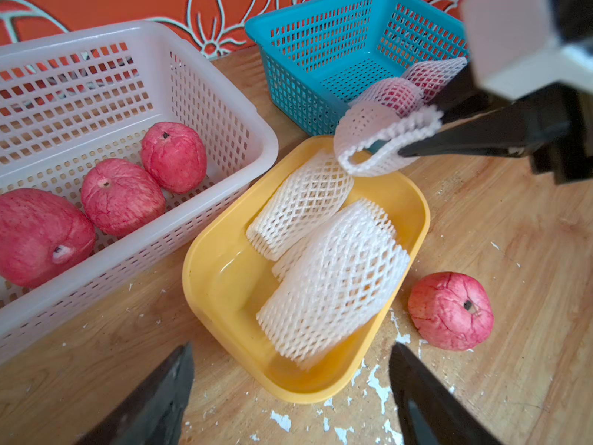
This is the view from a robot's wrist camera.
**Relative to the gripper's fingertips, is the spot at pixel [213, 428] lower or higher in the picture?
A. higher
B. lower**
B

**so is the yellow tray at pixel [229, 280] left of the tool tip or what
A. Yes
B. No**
A

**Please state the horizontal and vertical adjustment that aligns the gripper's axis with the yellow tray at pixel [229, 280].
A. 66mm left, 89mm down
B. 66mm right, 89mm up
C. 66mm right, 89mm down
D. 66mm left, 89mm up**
A

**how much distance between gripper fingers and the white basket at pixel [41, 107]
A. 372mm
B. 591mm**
A

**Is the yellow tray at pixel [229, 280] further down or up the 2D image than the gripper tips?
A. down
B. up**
B

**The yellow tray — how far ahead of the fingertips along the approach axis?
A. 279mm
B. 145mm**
B

